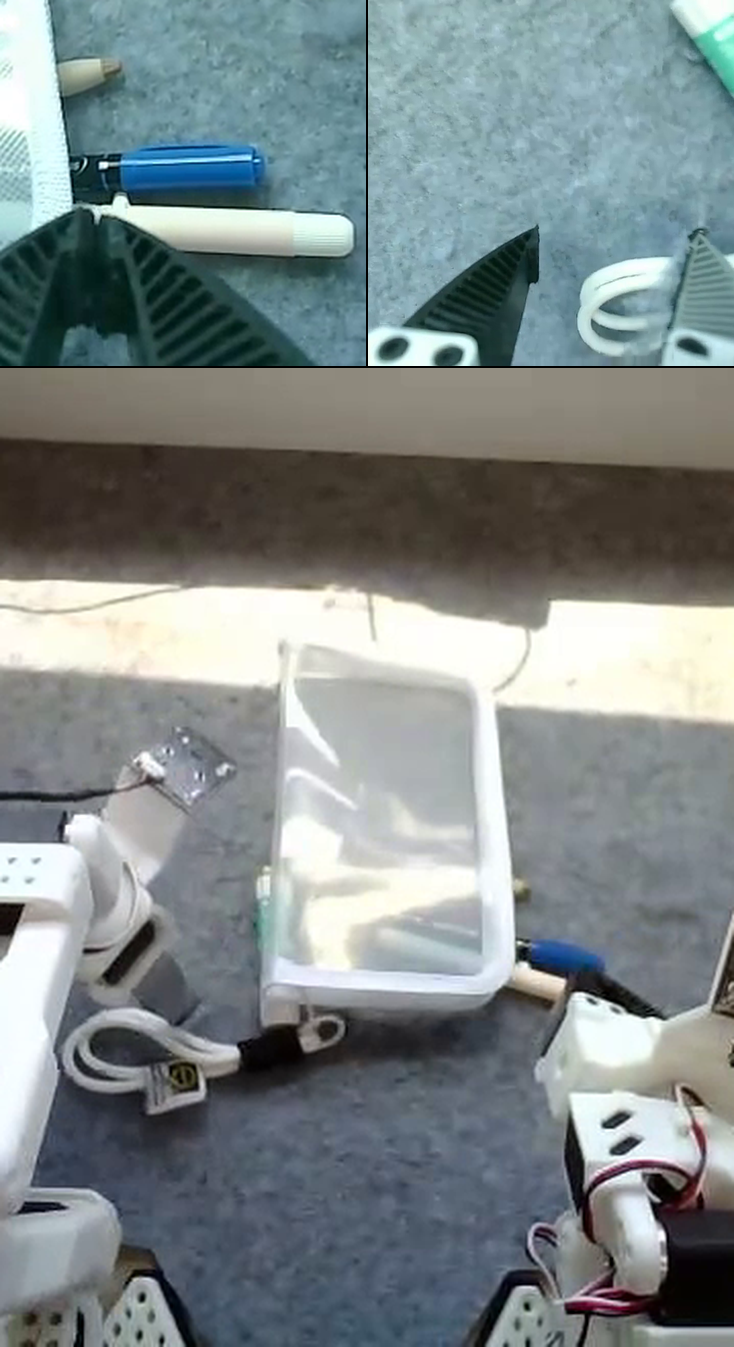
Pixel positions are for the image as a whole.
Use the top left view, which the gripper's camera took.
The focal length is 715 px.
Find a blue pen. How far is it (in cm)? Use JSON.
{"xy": [177, 169], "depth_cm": 20.2}
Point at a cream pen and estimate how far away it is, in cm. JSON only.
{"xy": [233, 233], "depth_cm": 19.3}
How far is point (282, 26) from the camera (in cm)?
22.3
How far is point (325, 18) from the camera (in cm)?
22.1
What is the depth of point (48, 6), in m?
0.244
